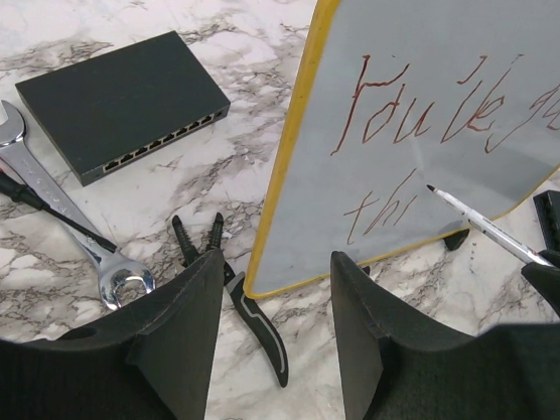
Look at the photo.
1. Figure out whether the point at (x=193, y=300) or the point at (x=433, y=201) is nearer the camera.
The point at (x=193, y=300), by the look of it.
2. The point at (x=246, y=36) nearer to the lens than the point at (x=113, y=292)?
no
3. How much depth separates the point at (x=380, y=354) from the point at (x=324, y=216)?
20.9 cm.
